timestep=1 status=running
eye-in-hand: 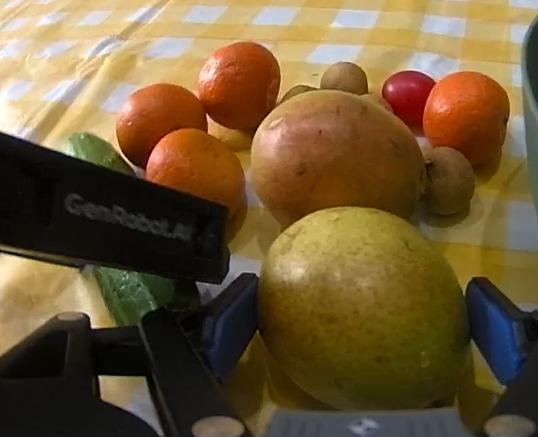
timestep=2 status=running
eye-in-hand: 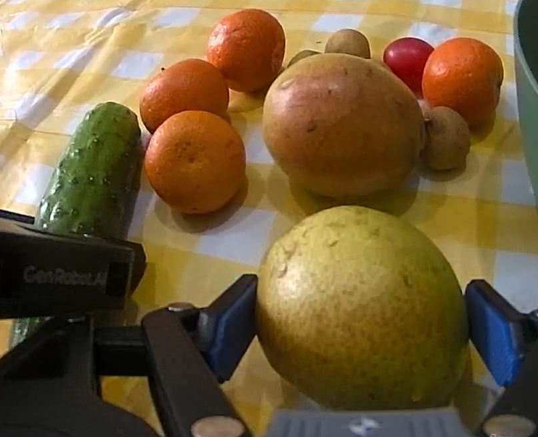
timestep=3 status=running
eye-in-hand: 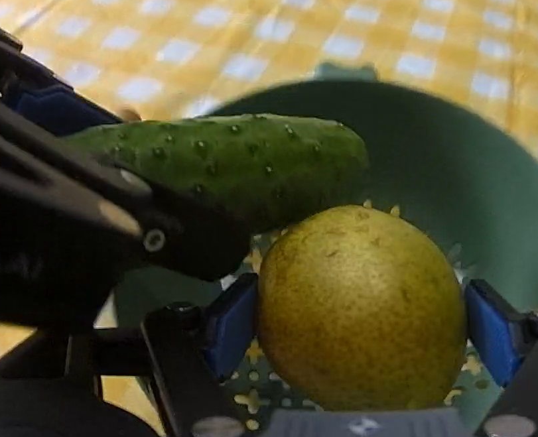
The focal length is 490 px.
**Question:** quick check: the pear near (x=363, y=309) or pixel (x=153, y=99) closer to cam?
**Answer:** the pear near (x=363, y=309)

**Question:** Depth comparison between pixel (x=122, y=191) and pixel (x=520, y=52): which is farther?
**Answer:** pixel (x=520, y=52)

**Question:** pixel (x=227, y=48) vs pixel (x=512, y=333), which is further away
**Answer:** pixel (x=227, y=48)

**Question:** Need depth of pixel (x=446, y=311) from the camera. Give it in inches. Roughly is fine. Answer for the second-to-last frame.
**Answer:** 4 in

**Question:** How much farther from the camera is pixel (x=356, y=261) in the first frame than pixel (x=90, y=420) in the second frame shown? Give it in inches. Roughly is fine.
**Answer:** 2 in

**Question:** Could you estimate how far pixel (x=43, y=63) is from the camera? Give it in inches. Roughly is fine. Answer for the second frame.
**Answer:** 14 in

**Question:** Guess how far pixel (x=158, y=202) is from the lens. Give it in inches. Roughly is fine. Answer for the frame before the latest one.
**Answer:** 9 in

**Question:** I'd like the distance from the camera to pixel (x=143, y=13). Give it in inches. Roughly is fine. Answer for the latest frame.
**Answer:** 17 in

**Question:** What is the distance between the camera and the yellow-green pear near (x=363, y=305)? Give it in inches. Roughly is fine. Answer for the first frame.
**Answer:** 4 in

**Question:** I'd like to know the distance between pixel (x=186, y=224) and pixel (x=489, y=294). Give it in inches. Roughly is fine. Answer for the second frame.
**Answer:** 6 in

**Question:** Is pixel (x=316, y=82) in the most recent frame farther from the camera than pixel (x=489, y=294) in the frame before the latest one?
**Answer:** yes

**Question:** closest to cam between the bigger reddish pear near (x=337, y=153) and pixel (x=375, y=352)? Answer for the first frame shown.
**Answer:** pixel (x=375, y=352)

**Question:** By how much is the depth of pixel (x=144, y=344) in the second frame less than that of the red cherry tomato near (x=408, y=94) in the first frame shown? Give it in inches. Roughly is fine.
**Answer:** 5 in

